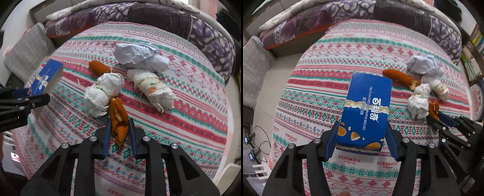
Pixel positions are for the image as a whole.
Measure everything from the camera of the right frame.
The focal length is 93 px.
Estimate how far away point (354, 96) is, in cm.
11.1
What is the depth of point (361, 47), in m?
0.220
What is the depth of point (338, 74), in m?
0.196
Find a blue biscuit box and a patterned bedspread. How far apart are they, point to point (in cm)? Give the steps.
Blue biscuit box: pixel (366, 108), depth ≈ 10.7 cm
Patterned bedspread: pixel (357, 57), depth ≈ 21.0 cm
Gap in the image plane ≈ 11.4 cm
Depth gap = 21.0 - 10.7 = 10.3 cm
Total distance = √(gap in the image plane² + depth gap²) = √(11.4² + 10.3²) = 15.4 cm
